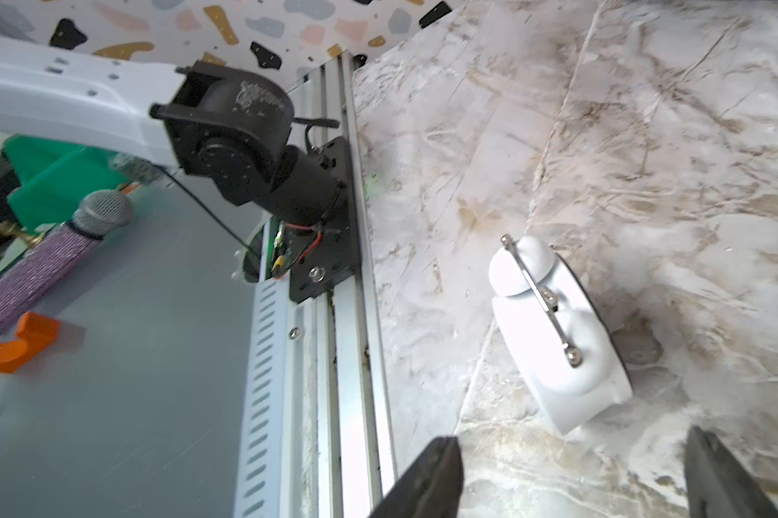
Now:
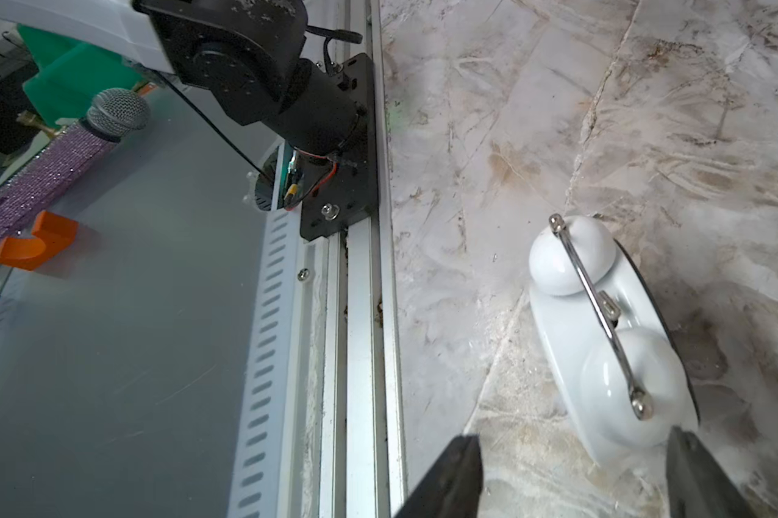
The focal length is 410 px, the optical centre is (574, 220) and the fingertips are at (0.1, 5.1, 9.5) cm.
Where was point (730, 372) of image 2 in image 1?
[664, 355]
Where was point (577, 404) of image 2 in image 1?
[541, 395]
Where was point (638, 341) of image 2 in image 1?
[569, 315]
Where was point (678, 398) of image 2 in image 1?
[602, 351]
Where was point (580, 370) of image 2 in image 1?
[537, 362]
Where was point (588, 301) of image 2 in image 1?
[533, 295]
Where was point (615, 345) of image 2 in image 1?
[554, 322]
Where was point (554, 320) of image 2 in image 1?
[511, 314]
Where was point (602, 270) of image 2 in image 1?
[543, 272]
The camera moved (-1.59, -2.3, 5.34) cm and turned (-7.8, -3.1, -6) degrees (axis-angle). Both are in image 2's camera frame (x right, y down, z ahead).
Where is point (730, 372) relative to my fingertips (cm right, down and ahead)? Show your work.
In image 1: (664, 355)
Lens distortion: small
With the camera's turn undone = (664, 355) rotated by (7.8, 3.1, 6) degrees = (672, 306)
Disparity in y = 306 - 372 = -66 px
Pixels from centre = 306 - 220 = 86 px
Depth = (focal length × move down - pixels from centre × move ahead) / disparity = (410 × (-2.3) - 86 × 5.34) / (-66) = (-943 - 459.24) / (-66) = -1402.24 / (-66) = 21.2 cm
Right of the camera ≈ 8.1 cm
Down from the camera ≈ 7.3 cm
From the fingertips = (right, down, depth) - fingertips = (8.1, 7.3, 21.2) - (0.1, 5.1, 9.5) = (8.0, 2.2, 11.7) cm
Between the fingers? no
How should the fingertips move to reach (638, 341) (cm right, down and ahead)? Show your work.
In image 1: (569, 315)
Lens distortion: small
With the camera's turn undone = (569, 315) rotated by (7.8, 3.1, 6) degrees = (584, 258)
Disparity in y = 258 - 341 = -83 px
Pixels from centre = 258 - 220 = 38 px
Depth = (focal length × move down - pixels from centre × move ahead) / disparity = (410 × (-2.3) - 38 × 5.34) / (-83) = (-943 - 202.92) / (-83) = -1145.92 / (-83) = 13.8 cm
Right of the camera ≈ 2.2 cm
Down from the camera ≈ 3.8 cm
From the fingertips = (right, down, depth) - fingertips = (2.2, 3.8, 13.8) - (0.1, 5.1, 9.5) = (2.1, -1.3, 4.3) cm
Between the fingers? no
